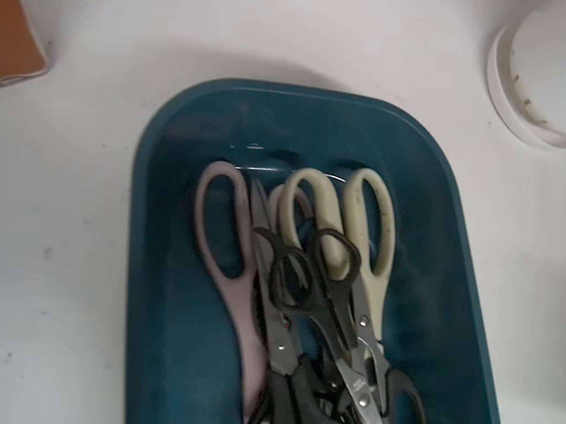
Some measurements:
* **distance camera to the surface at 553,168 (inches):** 13.4
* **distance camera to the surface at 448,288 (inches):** 7.9
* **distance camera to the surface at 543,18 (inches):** 11.8
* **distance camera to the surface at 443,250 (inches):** 8.1
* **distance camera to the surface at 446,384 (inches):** 7.7
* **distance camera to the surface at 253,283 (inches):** 8.2
